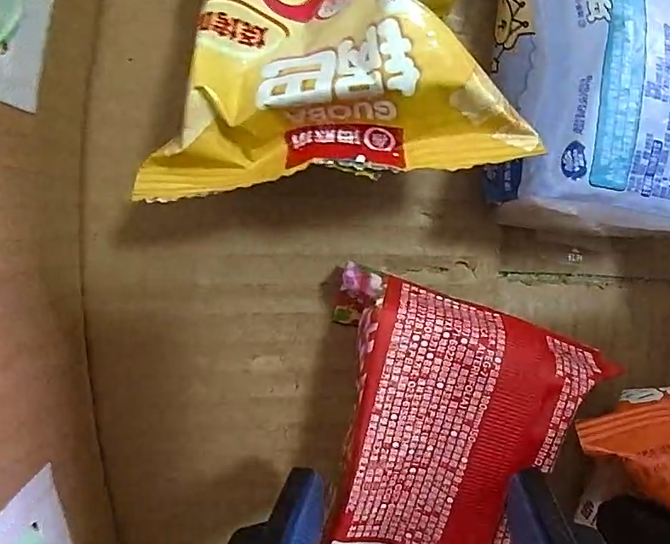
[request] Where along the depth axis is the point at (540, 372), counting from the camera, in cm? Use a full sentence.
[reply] The camera sees the point at (540, 372) at a depth of 10.9 centimetres.
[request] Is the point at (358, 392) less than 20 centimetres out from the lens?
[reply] Yes.
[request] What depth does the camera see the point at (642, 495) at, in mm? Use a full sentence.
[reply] The point at (642, 495) has a depth from the camera of 109 millimetres.
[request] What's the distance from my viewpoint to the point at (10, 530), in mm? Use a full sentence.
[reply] The estimated depth of the point at (10, 530) from the camera is 84 millimetres.
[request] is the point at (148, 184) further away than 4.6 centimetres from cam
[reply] Yes.
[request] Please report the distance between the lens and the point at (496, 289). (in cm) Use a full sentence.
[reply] Along the camera's viewing axis, the point at (496, 289) is 13.7 centimetres out.
